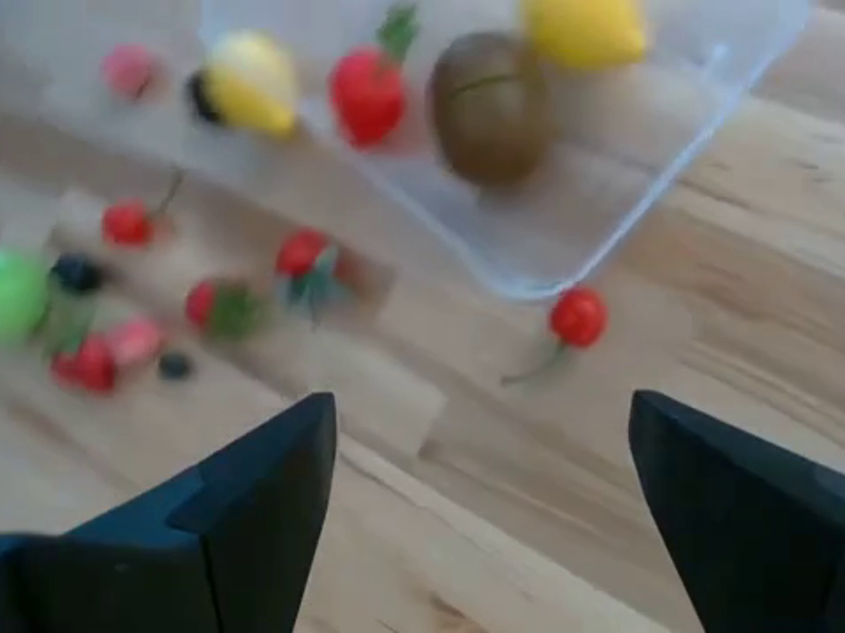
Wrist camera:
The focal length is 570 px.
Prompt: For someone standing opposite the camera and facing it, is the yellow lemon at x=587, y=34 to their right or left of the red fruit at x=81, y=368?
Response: left

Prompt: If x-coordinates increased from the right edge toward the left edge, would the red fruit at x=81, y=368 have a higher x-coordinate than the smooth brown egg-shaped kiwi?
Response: yes

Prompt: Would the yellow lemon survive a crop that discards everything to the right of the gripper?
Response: no

